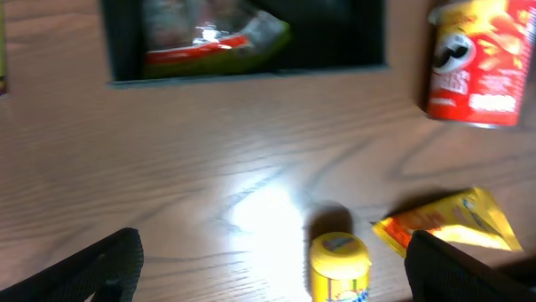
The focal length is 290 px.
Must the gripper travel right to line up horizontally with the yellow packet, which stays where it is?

yes

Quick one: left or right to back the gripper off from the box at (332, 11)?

left

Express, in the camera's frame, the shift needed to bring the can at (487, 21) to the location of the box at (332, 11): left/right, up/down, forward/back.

left by 10.7 cm; up by 3.0 cm; forward by 5.2 cm

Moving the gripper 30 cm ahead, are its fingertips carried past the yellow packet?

yes

